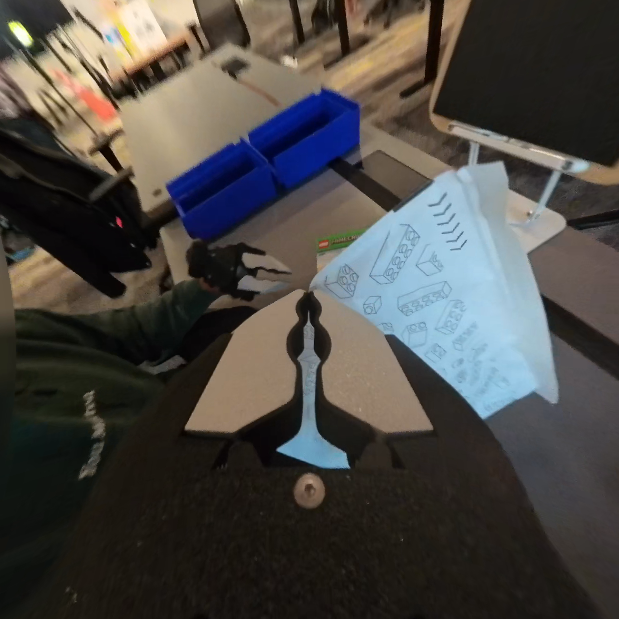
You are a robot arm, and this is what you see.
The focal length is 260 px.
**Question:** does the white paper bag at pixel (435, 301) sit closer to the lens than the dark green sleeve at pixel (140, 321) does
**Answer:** Yes.

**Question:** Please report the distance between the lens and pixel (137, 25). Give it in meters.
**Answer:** 2.07 meters.

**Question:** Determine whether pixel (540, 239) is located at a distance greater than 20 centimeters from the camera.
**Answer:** Yes.

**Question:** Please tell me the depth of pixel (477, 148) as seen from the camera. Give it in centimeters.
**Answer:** 49 centimeters.

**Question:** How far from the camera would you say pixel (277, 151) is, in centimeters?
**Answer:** 87 centimeters.

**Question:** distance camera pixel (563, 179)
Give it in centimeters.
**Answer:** 135 centimeters.

